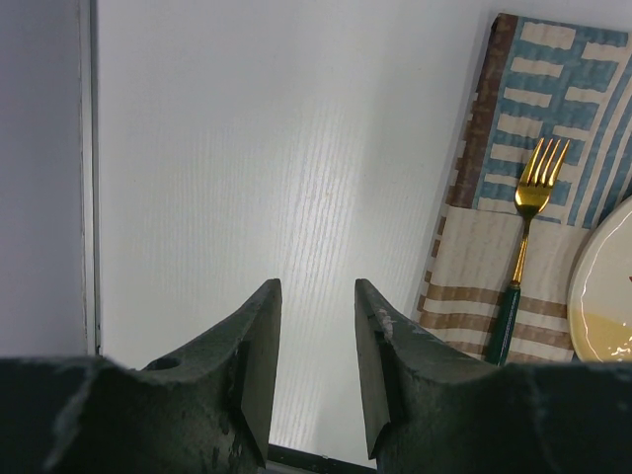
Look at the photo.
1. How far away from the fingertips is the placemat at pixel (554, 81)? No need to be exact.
It's 23 centimetres.
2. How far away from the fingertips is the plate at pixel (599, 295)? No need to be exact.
It's 25 centimetres.
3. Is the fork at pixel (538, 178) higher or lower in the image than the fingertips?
The fork at pixel (538, 178) is higher in the image.
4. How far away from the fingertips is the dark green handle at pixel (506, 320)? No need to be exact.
It's 21 centimetres.
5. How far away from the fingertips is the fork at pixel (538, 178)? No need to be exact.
It's 21 centimetres.
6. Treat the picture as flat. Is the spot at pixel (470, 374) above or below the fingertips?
The spot at pixel (470, 374) appears below the fingertips in the picture.
